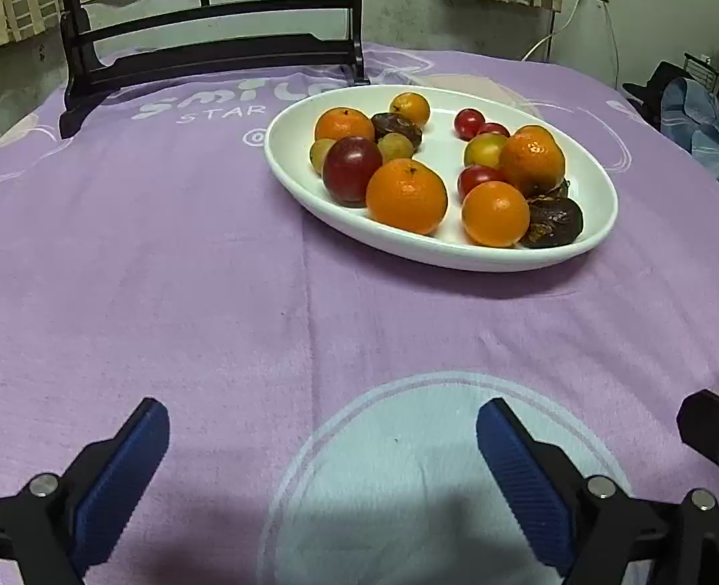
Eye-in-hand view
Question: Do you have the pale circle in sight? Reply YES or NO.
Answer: YES

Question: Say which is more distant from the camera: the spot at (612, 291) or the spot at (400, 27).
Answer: spot at (400, 27)

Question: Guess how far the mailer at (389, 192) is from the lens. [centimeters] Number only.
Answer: no mailer in view

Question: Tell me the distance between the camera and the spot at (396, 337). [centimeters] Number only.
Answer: 19.2

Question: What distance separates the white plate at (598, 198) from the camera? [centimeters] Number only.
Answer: 25.5

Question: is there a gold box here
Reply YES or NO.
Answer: NO

